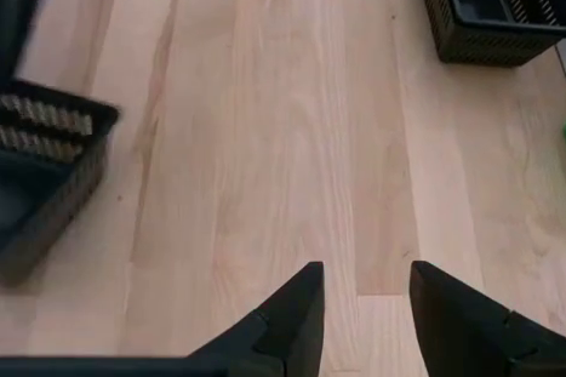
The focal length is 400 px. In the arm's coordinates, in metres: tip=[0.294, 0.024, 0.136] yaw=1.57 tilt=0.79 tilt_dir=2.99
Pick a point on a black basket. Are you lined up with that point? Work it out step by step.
Black basket: at (21, 144)
Where the gripper would land, going straight down: (311, 335)
Gap right in the picture ≈ -0.183 m
Gap up in the picture ≈ 0.107 m
Picture right, in the arm's axes = (cos(yaw), sin(yaw)) = (cos(1.57), sin(1.57)) = (0.001, 1.000)
Picture up, in the arm's axes = (-sin(yaw), cos(yaw)) = (-1.000, 0.001)
Move = gap right × picture right + gap up × picture up = -0.183 × (0.001, 1.000) + 0.107 × (-1.000, 0.001) = (-0.107, -0.183) m
Target = tip + move = (0.294, 0.024) + (-0.107, -0.183) = (0.187, -0.159) m
Distance to move = √((-0.107)² + (-0.183)²) = 0.212 m
Lined up (within 0.02 m)? 0.212 ≥ 0.02, so no
